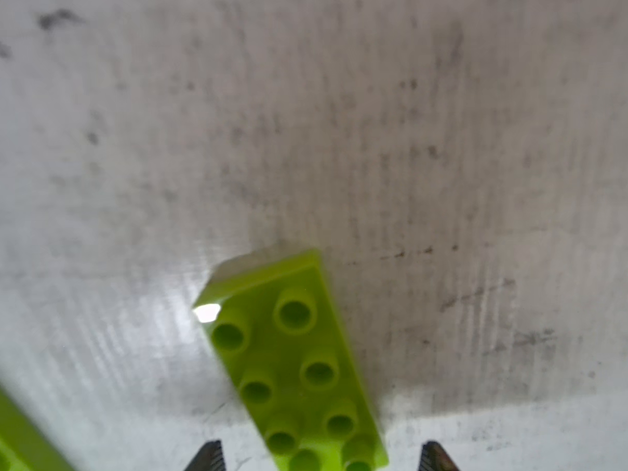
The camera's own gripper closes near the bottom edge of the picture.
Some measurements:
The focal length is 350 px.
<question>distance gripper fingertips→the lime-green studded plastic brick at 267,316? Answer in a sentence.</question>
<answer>The straight-line distance between the gripper tips and the lime-green studded plastic brick at 267,316 is 0.04 metres.</answer>
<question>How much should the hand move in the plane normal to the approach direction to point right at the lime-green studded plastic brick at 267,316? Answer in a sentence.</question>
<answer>Aligning the claw with the lime-green studded plastic brick at 267,316 in the gripper's frame takes 0.01 metres left and 0.04 metres up.</answer>
